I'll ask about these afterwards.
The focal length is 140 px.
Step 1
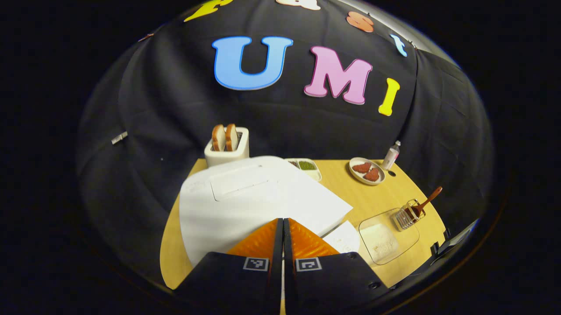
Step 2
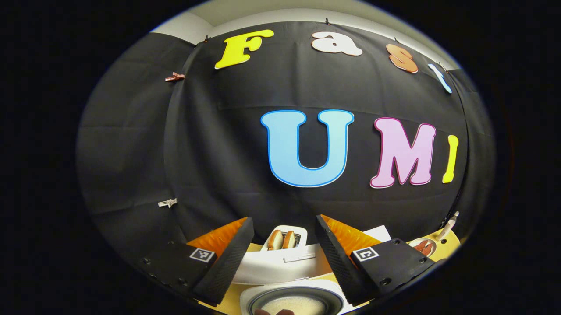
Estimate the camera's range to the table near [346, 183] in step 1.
Close to 522 mm.
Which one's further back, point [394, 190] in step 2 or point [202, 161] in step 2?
Point [202, 161] in step 2 is the farther one.
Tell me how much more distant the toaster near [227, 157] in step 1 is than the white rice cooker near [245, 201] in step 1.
173 mm.
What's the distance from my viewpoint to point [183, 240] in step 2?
About 500 mm.
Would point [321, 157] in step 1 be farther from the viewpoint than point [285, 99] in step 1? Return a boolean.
True
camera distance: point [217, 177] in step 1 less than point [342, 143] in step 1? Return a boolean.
True
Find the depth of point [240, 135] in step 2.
I'd say 496 mm.
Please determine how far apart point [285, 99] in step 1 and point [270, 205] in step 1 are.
That's roughly 500 mm.
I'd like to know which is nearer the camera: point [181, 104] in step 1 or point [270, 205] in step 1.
The nearer one is point [270, 205] in step 1.
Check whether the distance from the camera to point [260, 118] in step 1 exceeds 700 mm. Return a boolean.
False
